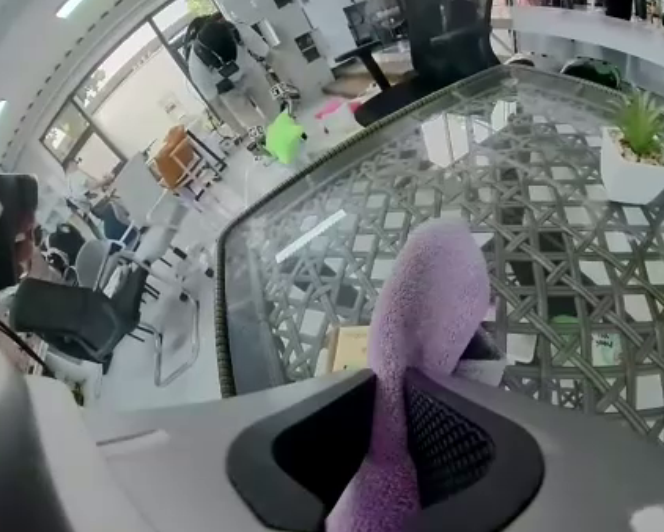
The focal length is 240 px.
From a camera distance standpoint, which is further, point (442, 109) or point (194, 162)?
point (194, 162)

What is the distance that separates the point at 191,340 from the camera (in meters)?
1.45

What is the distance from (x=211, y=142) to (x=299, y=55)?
1.78m

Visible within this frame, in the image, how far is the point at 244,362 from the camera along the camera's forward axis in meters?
0.22

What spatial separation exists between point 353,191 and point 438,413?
0.847 feet

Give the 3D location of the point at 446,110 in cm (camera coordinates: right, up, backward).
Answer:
(16.2, 23.8, -28.7)

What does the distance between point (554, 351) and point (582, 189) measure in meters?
0.15

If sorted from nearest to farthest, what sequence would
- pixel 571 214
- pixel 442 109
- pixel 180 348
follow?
pixel 571 214 → pixel 442 109 → pixel 180 348

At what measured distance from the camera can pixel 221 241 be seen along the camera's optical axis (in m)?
0.36

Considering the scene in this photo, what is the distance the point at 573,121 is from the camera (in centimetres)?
16.2

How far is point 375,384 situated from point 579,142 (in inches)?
12.43

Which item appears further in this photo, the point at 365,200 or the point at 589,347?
the point at 365,200

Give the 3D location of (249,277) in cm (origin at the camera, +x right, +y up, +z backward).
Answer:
(-10.0, -1.4, -28.9)

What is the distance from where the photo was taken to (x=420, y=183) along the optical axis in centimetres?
23.6

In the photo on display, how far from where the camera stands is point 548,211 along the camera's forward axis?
0.14 meters

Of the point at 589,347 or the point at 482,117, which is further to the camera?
the point at 482,117

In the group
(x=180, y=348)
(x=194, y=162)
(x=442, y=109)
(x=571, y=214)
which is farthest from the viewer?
(x=194, y=162)

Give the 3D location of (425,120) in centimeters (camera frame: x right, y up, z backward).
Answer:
(13.0, 21.9, -29.5)

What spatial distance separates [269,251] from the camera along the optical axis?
29.9 centimetres

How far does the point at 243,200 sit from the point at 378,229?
87.15 inches

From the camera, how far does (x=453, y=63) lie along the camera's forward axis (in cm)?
71.2

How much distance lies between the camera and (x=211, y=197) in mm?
2702

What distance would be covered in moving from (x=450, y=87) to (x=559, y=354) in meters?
0.42
